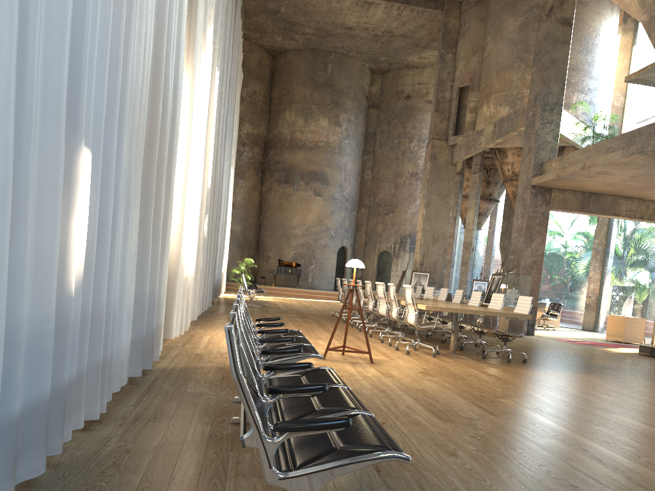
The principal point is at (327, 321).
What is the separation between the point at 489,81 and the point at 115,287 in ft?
59.3

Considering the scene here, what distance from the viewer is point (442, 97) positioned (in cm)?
2096

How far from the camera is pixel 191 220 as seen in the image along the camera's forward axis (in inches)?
292

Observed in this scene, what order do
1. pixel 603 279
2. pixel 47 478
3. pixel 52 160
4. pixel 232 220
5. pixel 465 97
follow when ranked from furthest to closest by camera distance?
pixel 603 279, pixel 232 220, pixel 465 97, pixel 47 478, pixel 52 160

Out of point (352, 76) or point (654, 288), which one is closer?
point (352, 76)

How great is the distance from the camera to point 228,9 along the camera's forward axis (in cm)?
1113

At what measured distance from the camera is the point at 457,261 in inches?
1192

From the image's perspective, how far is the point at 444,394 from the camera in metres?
5.46

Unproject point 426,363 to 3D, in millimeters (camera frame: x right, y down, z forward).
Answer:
(1336, 564, 7550)

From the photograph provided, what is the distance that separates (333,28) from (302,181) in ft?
21.9

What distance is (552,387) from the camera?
6.57 meters

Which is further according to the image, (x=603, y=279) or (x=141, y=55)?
(x=603, y=279)

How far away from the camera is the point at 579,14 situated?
16954 millimetres

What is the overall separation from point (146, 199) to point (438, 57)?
773 inches

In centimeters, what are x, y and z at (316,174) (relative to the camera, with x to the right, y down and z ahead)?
(-53, -703, 2684)

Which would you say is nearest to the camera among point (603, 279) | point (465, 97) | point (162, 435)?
point (162, 435)

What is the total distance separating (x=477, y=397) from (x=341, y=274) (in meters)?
23.3

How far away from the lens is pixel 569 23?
14138 mm

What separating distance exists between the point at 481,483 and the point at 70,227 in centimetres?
243

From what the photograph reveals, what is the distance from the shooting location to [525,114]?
15.6m

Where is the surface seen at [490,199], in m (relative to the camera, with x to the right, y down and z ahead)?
(6.72, -5.05, 23.21)

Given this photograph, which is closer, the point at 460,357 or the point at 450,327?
the point at 460,357

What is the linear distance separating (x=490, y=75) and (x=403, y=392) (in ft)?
53.8
